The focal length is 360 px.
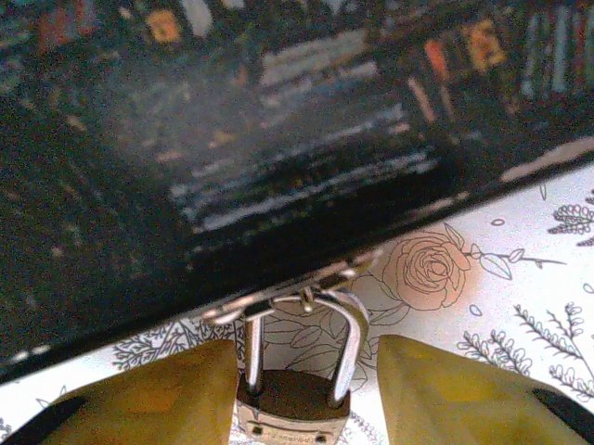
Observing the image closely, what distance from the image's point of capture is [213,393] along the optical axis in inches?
2.82

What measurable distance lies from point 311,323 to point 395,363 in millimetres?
46

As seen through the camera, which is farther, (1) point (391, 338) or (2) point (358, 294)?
(2) point (358, 294)

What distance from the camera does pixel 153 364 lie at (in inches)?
3.01

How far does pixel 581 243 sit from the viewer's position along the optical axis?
118mm

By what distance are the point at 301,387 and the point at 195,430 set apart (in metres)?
0.044

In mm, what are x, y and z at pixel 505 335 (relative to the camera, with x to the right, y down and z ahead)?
(67, 36, 116)

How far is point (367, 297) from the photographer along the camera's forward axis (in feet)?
0.387

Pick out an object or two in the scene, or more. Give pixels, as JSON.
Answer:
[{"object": "painted tin", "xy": [278, 139]}]

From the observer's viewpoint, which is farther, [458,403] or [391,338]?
[391,338]

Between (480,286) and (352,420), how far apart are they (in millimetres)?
60

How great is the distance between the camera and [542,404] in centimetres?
5.9

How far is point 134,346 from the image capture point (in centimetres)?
11.8

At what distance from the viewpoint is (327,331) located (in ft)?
0.385

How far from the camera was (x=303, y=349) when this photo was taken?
0.384 ft

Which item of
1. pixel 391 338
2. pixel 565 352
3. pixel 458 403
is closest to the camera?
pixel 458 403

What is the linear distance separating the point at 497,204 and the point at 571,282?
3.5 cm

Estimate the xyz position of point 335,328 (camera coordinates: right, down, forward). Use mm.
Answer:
(11, 34, 117)
